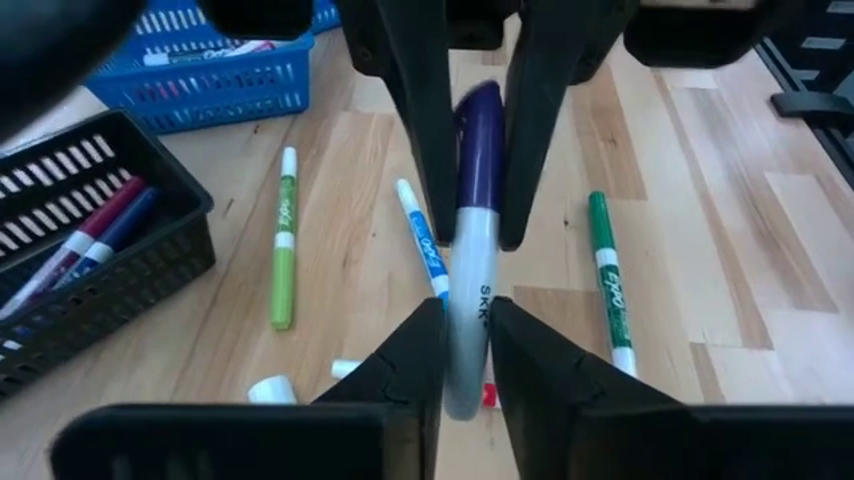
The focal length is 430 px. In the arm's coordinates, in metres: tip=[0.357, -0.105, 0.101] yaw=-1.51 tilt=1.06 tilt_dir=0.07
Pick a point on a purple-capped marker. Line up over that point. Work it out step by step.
Purple-capped marker: pixel (469, 252)
Where the gripper would land: (469, 319)
Offset right in the image: about 0.000 m
Offset up in the image: about 0.009 m
Image right, in the arm's axes = (cos(yaw), sin(yaw)) = (cos(-1.51), sin(-1.51)) = (0.061, -0.998)
Image up, in the arm's axes = (-sin(yaw), cos(yaw)) = (0.998, 0.061)
Move = offset right * image right + offset up * image up = 0.000 * (0.061, -0.998) + 0.009 * (0.998, 0.061) = (0.009, 0.001) m
New position = tip + move = (0.357, -0.105) + (0.009, 0.001) = (0.366, -0.104) m
Distance to move = sqrt(0.009^2 + 0.001^2) = 0.009 m
Already lined up (within 0.02 m)? 0.009 < 0.02, so yes
